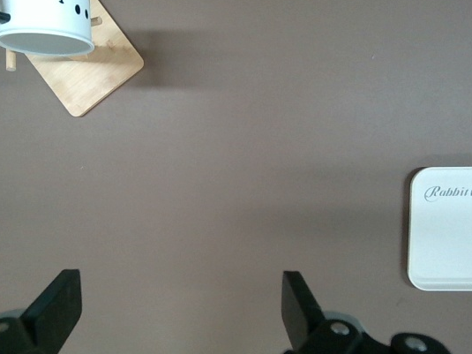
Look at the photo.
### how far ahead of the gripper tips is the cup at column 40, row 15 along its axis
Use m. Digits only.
0.167

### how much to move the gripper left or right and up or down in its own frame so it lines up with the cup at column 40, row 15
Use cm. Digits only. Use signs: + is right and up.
-14.1, 18.2

